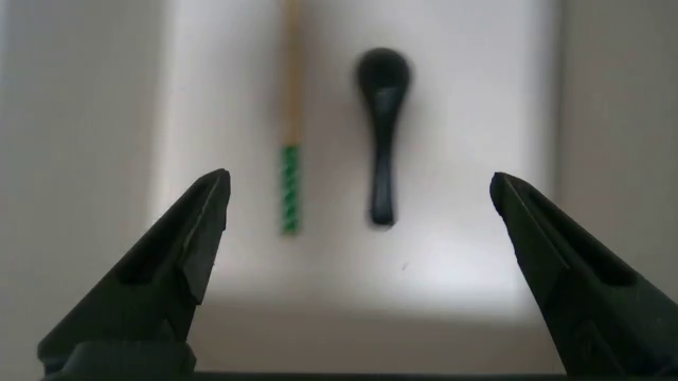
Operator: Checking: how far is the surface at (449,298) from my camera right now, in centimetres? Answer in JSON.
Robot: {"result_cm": 28.1}
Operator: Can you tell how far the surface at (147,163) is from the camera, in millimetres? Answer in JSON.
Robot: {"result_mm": 284}
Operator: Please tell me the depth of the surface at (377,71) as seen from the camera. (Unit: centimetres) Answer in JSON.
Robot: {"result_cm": 27.9}
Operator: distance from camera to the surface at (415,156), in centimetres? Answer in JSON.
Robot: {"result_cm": 29.1}
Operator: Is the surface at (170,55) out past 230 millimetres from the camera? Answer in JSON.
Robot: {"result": true}
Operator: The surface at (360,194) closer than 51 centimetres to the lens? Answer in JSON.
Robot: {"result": true}
